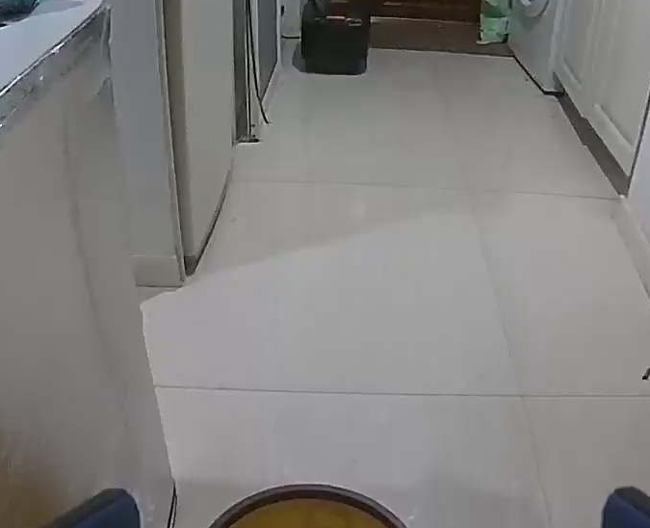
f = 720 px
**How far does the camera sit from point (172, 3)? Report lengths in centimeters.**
Estimated at 124.8 centimeters.

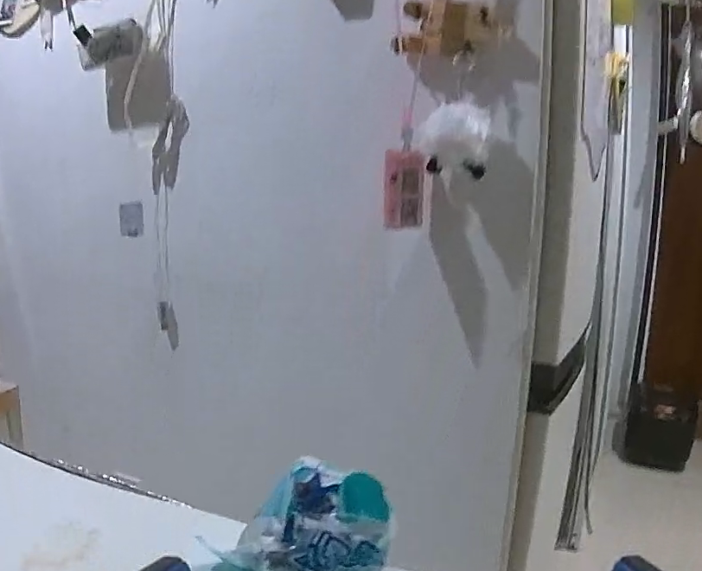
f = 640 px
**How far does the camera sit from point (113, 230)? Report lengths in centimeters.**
Estimated at 109.9 centimeters.

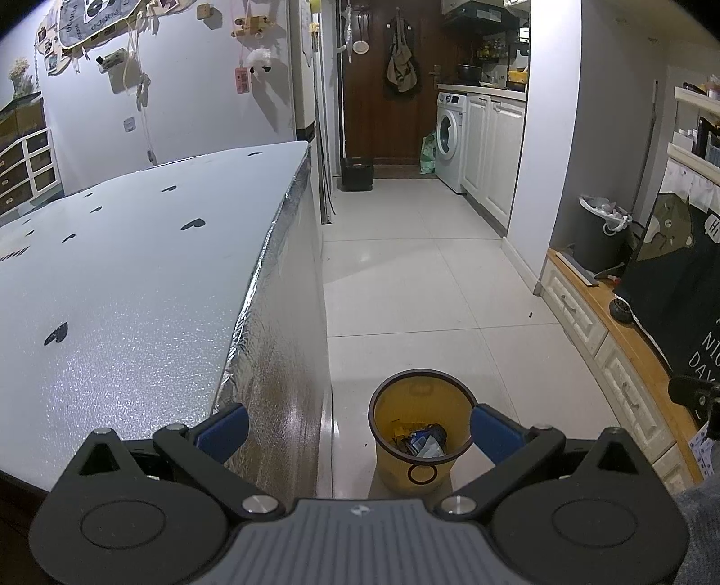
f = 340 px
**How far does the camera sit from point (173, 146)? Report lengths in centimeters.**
Estimated at 101.9 centimeters.

